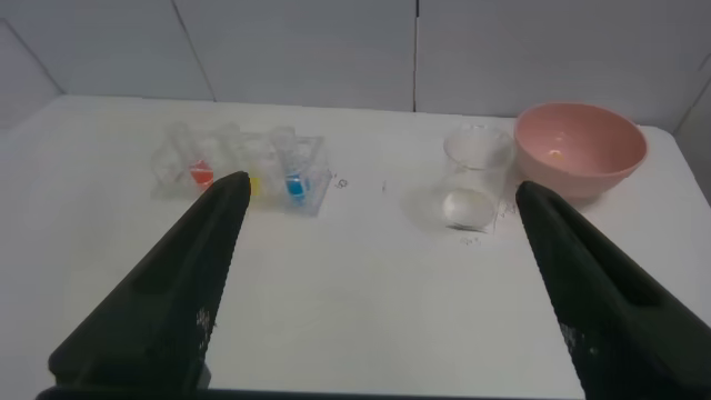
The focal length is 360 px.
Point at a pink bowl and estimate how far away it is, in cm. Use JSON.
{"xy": [581, 145], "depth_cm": 49.6}
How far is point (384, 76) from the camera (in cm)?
59.4
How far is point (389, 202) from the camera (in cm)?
49.6
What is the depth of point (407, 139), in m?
0.58
